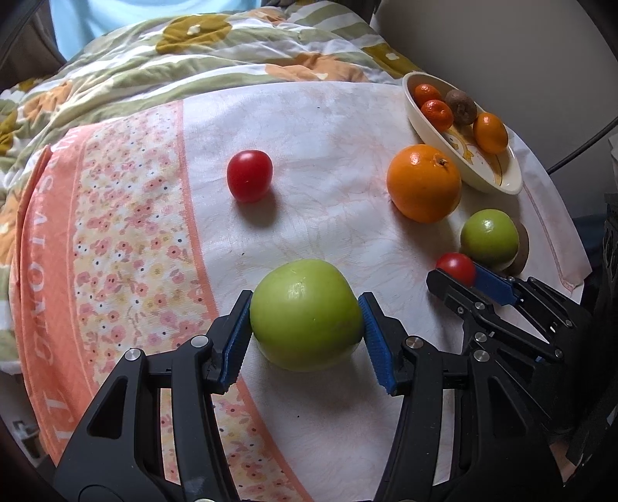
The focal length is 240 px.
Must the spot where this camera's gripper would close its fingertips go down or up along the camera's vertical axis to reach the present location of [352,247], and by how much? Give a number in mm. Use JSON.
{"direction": "up", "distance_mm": 27}

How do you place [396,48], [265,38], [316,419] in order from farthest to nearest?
[396,48] → [265,38] → [316,419]

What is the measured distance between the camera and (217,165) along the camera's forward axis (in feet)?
0.53

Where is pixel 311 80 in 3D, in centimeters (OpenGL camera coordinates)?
(0.9, 38.9, -50.3)

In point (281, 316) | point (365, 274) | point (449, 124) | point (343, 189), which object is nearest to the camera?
point (281, 316)

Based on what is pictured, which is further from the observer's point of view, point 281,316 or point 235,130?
point 235,130

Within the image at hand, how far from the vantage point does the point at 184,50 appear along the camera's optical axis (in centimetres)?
46.7

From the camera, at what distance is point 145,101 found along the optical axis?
40.5 cm

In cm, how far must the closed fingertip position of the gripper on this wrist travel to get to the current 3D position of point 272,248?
3.8

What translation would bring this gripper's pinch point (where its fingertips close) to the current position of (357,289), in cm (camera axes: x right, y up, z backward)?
(3.2, 0.1, -1.6)

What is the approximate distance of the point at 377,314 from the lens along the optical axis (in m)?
0.09

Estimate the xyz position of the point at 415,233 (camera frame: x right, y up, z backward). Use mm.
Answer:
(83, 2, -172)

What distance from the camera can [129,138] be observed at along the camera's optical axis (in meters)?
0.15

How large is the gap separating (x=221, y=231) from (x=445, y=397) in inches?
7.97

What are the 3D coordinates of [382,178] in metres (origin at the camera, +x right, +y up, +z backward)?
(0.061, 0.047, -0.186)

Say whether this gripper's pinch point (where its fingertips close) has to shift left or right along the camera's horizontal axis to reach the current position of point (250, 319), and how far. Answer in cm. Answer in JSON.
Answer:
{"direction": "left", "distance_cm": 2.6}

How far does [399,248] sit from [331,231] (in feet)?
0.17

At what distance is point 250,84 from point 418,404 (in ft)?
1.90

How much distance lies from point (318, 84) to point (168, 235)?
8.59 inches

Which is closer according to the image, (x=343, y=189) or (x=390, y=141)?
(x=343, y=189)

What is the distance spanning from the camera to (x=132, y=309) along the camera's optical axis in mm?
111

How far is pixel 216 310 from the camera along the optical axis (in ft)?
0.41

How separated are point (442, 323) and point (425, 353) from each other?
0.343ft

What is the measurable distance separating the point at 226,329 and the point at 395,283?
0.12 m

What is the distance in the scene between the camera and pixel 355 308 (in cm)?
9.6

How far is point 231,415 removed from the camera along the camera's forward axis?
102 mm

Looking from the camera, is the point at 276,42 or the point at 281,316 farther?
the point at 276,42
